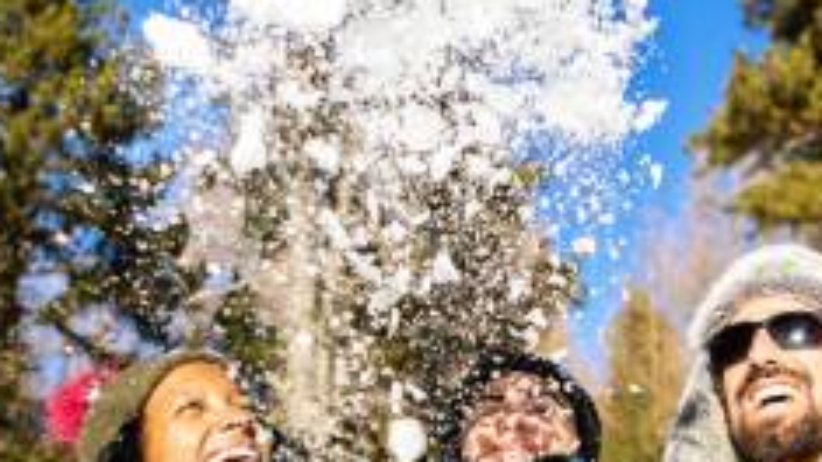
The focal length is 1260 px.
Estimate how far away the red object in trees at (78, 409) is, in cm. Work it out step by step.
Edge pixels: (103, 365), (60, 444)
Actual span: about 20.5 cm
Span in the image = sqrt((103 - 60)^2 + (444 - 365)^2) = 90 px
Depth = focal length * actual span / span in the image = 1260 * 20.5 / 90 = 287.0 cm
